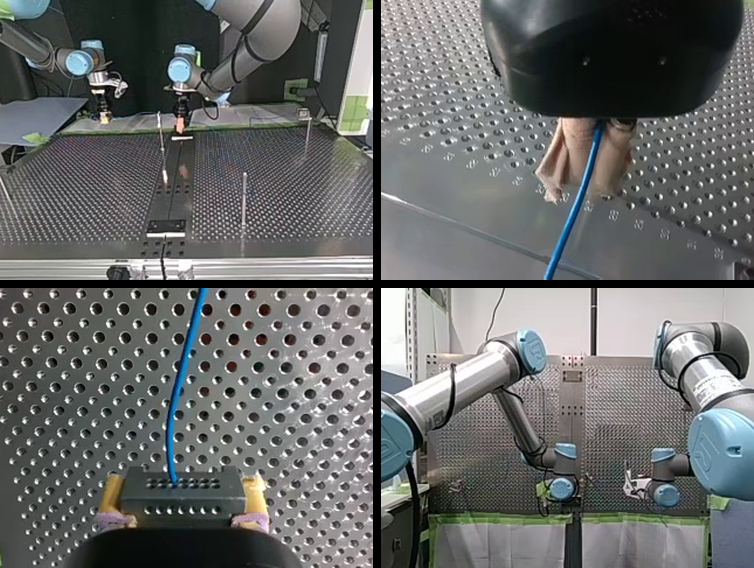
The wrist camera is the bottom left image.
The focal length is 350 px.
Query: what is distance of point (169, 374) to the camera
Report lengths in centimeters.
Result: 28.2 centimeters or so.
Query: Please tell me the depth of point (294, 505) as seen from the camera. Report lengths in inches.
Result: The camera is 12.8 inches from point (294, 505).
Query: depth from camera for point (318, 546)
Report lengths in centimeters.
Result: Estimated at 33.8 centimeters.
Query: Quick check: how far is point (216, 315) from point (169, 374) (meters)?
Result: They're about 0.057 meters apart.
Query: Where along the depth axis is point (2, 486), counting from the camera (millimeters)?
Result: Estimated at 336 millimeters.
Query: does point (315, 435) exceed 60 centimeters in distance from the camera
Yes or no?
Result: No
